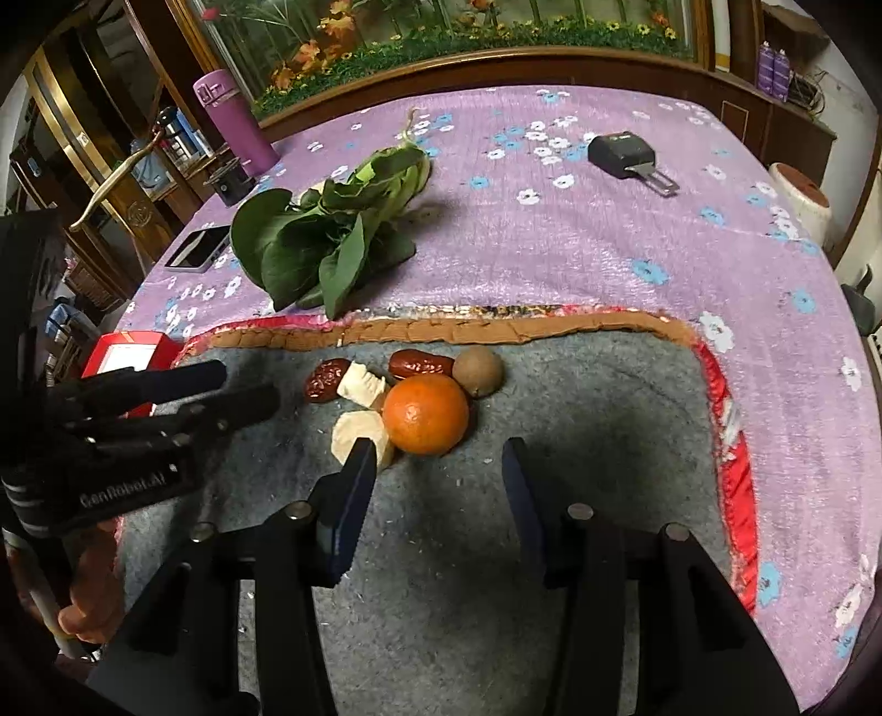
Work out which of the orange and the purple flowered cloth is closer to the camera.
The orange

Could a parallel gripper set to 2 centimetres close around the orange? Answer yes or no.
No

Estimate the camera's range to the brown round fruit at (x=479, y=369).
~13.8 centimetres

